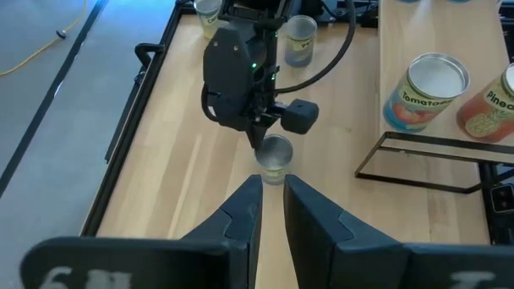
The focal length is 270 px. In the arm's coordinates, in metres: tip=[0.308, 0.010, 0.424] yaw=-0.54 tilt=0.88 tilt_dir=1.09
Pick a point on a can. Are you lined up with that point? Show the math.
Can: at (434, 81)
Going straight down, the gripper lands at: (270, 273)
Error right in the picture: about 0.210 m
Error up in the picture: about 0.194 m
Picture right, in the arm's axes = (cos(yaw), sin(yaw)) = (cos(-0.54), sin(-0.54)) = (0.858, -0.514)
Picture up, in the arm's axes = (-sin(yaw), cos(yaw)) = (0.514, 0.858)
Move = error right * picture right + error up * picture up = 0.210 * (0.858, -0.514) + 0.194 * (0.514, 0.858) = (0.280, 0.059) m
Goal = tip + move = (0.308, 0.010) + (0.280, 0.059) = (0.588, 0.069) m
Length of the move = sqrt(0.280^2 + 0.059^2) = 0.286 m
Lined up (within 0.02 m)? 0.286 >= 0.02, so no
